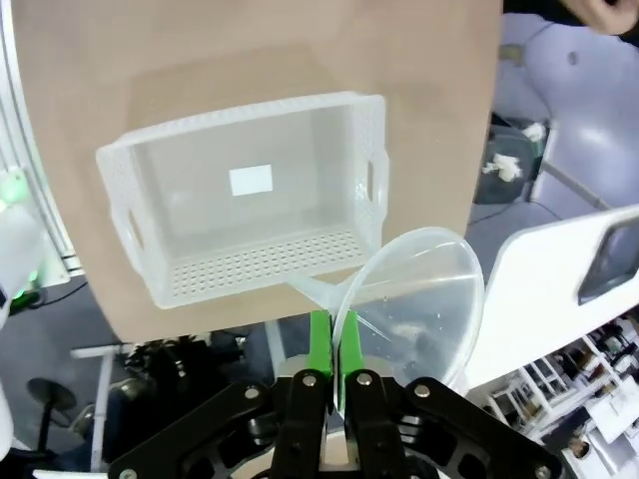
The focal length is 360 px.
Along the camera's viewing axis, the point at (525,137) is 107.8 cm out.
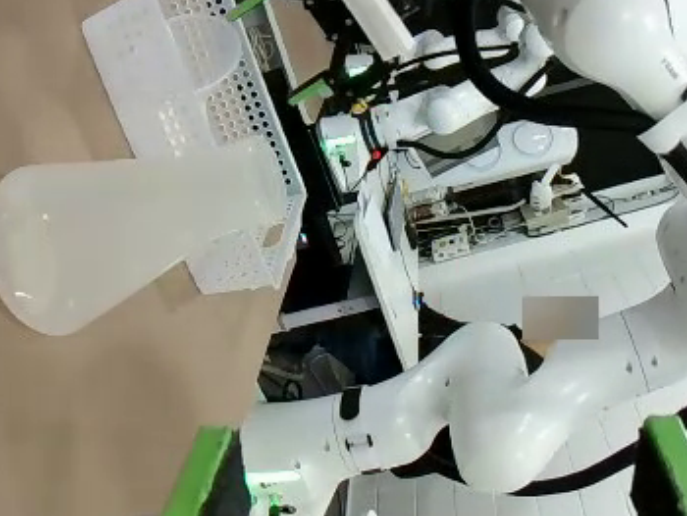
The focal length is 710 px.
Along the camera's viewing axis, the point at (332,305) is 219.5 cm out.
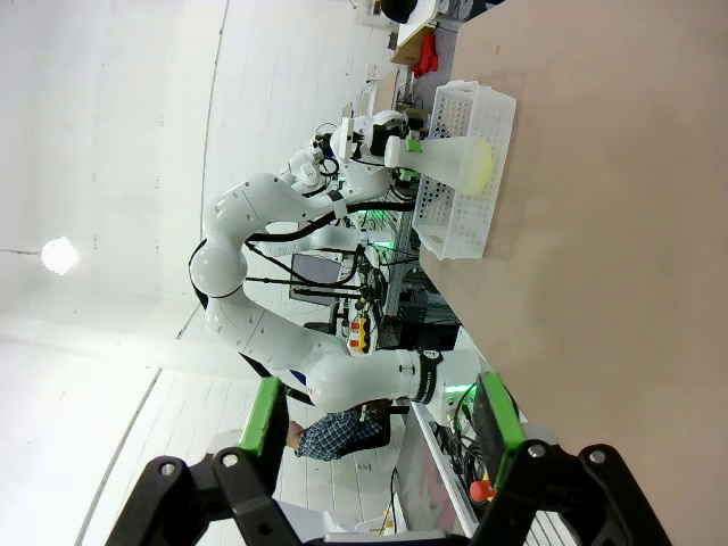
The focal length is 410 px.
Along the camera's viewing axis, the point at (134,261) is 416.9 cm out.
